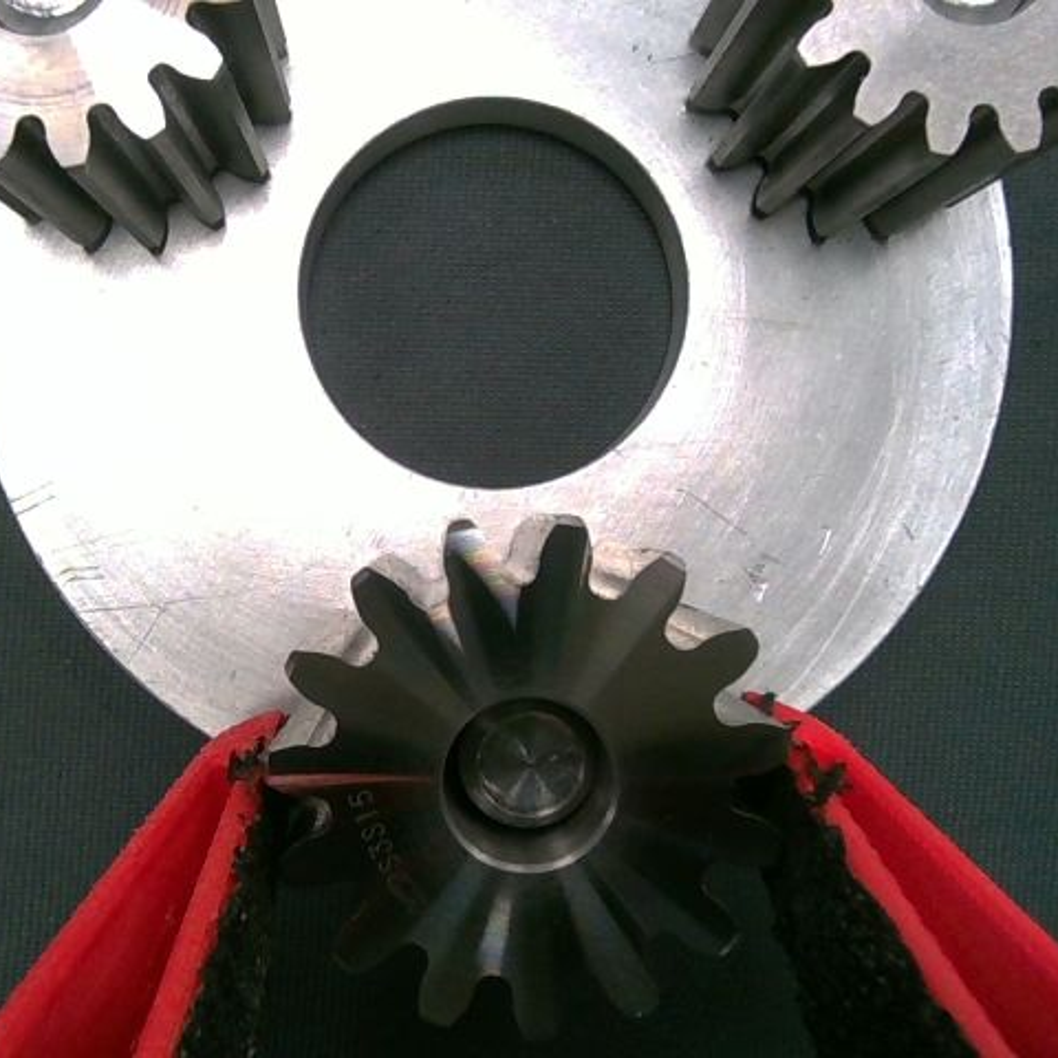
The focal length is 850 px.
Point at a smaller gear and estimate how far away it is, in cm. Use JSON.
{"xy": [93, 111], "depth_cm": 8.3}
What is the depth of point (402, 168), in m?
0.12
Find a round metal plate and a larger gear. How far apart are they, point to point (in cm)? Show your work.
Round metal plate: at (201, 505), depth ≈ 11.0 cm
Larger gear: at (525, 772), depth ≈ 8.1 cm
Gap in the image plane ≈ 4.7 cm
Depth gap = 11.0 - 8.1 = 2.9 cm
Distance = √(gap in the image plane² + depth gap²) = √(4.7² + 2.9²) = 5.5 cm
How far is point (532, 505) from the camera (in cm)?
11.1
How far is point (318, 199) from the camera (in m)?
0.11
